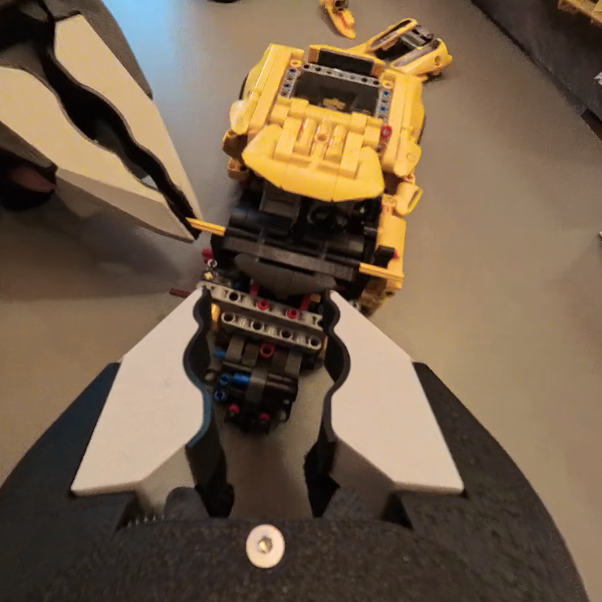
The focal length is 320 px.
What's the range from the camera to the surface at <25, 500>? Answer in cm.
Somewhere near 5 centimeters.
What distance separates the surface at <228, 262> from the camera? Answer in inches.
It's roughly 7 inches from the lens.
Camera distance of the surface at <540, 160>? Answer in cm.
Maybe 30 centimeters.
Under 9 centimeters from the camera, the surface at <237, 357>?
no
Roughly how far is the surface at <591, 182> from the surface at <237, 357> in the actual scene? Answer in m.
They're about 0.33 meters apart.
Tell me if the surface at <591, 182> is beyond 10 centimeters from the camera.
yes
